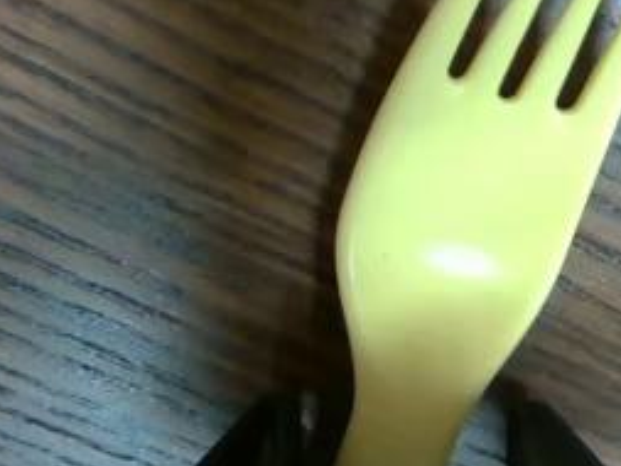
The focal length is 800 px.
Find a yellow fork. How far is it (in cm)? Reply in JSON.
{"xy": [479, 160], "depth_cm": 8.2}
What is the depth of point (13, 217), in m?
0.088
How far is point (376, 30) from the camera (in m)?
0.085
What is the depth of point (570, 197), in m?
0.084
